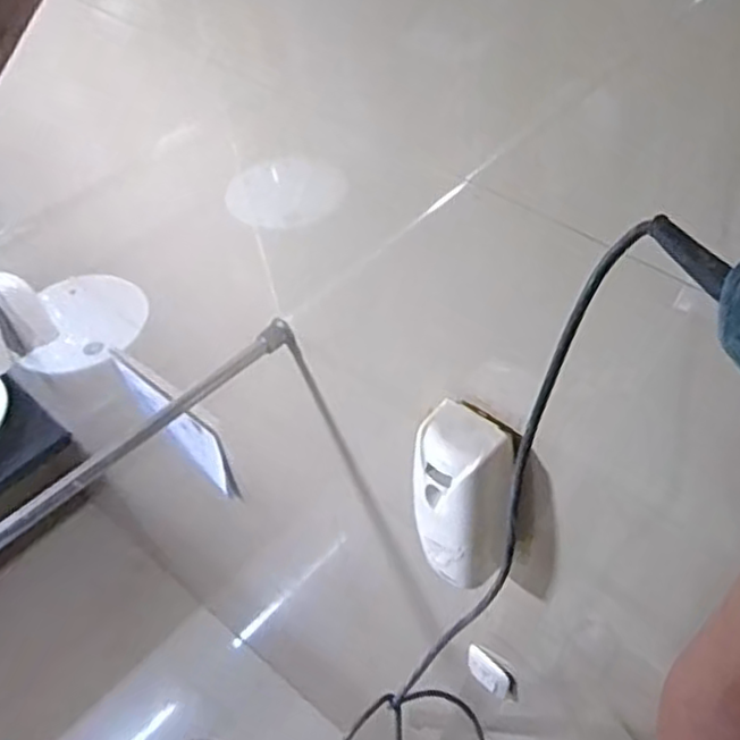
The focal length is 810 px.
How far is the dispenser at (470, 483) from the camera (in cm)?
81.7
